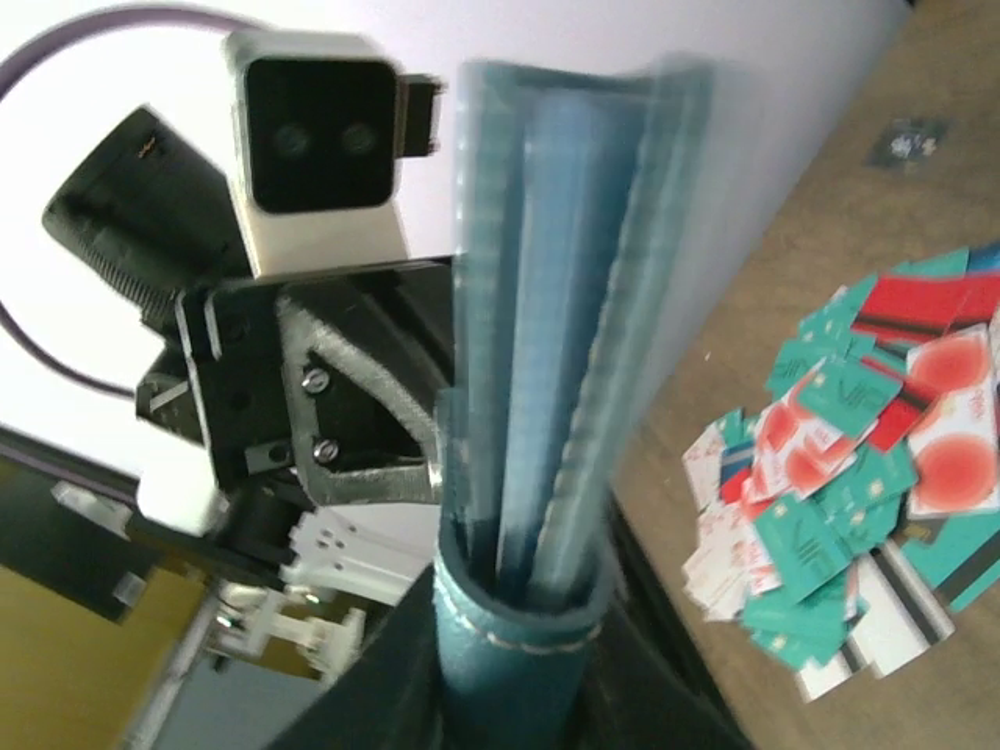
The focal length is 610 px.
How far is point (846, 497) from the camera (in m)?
0.45
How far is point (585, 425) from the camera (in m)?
0.06
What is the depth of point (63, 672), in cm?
296.2
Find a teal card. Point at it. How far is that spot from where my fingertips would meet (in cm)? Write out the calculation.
Where the fingertips would meet: at (507, 595), depth ~ 9.5 cm
Teal card: at (849, 394), depth ~ 48.9 cm
Forward = object depth - fingertip depth = 48.9 - 9.5 = 39.4 cm
Right of the fingertips ~ 28.3 cm
Down from the fingertips ~ -1.9 cm
Distance = sqrt(forward**2 + right**2 + down**2) = sqrt(39.4**2 + 28.3**2 + (-1.9)**2) = 48.5 cm
